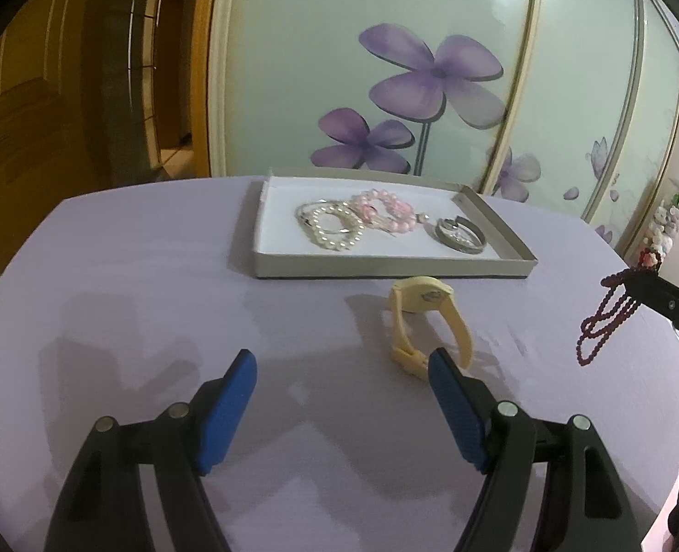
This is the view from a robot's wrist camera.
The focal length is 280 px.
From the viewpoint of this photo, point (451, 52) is 521 millimetres away.
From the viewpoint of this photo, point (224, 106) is 556 millimetres away.
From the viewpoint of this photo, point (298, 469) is 126 millimetres away.
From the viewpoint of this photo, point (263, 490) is 113 millimetres away.
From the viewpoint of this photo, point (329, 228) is 295 millimetres away.
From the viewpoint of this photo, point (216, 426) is 71 millimetres away.
